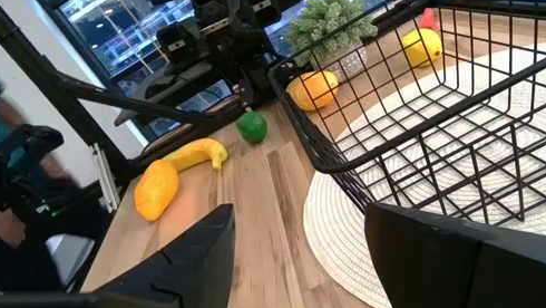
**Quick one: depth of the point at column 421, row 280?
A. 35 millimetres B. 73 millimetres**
B

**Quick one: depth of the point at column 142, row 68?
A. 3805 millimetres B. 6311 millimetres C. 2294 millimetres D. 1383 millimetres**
A

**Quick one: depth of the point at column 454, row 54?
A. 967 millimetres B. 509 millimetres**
B

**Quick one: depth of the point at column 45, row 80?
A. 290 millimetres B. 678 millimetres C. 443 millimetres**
B

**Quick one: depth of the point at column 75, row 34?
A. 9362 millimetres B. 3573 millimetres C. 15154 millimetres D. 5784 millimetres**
B

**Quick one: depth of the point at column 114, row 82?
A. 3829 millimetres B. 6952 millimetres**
A

